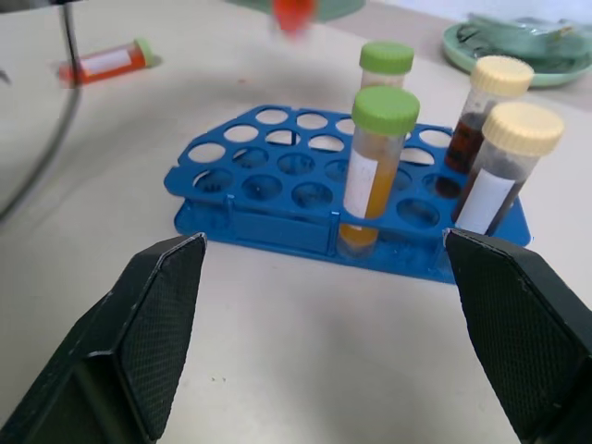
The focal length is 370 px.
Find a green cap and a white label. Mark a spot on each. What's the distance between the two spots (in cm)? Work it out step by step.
Green cap: at (385, 110), depth ≈ 18.0 cm
White label: at (490, 190), depth ≈ 19.5 cm
Difference in the image plane ≈ 7.1 cm
Depth difference = 19.5 - 18.0 = 1.5 cm
Distance = sqrt(difference in the image plane^2 + depth difference^2) = sqrt(7.1^2 + 1.5^2) = 7.3 cm
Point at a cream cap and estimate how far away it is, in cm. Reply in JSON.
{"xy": [521, 129], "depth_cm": 17.2}
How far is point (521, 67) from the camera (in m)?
0.22
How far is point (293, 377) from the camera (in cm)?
20.1
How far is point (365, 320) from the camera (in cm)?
22.8
